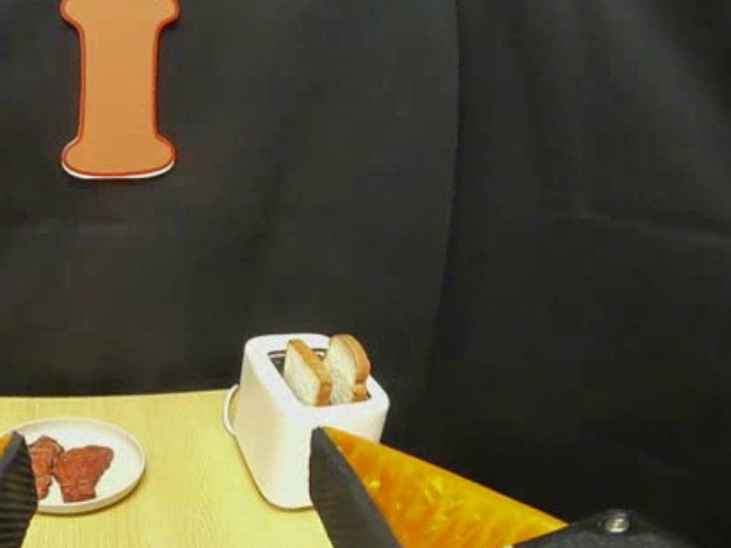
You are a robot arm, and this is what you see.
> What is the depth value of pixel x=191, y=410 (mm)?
775 mm.
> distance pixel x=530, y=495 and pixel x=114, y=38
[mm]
1030 mm.
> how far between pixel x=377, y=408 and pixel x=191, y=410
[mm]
339 mm.
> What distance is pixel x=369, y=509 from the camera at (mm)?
117 mm.
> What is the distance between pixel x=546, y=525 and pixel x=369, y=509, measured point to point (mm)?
41 mm.
